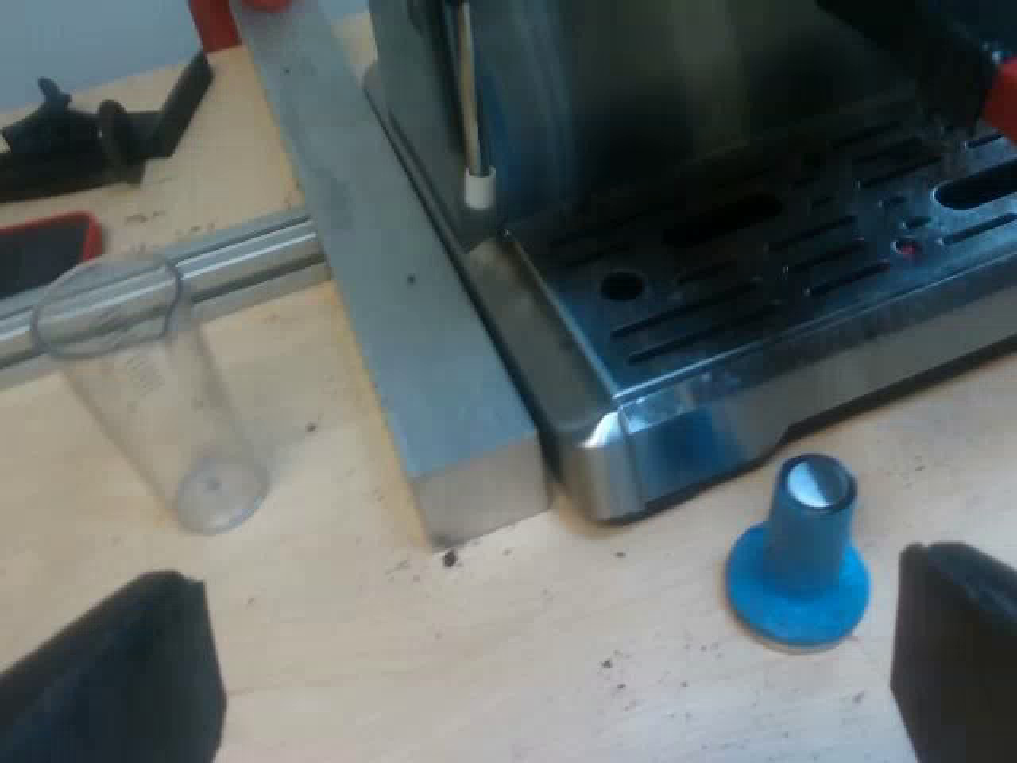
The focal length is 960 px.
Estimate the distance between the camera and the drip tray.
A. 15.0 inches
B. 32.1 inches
A
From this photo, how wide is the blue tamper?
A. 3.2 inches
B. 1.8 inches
B
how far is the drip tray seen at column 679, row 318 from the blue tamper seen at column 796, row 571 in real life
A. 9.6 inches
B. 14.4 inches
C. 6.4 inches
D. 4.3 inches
D
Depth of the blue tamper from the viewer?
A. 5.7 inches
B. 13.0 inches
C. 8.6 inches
B
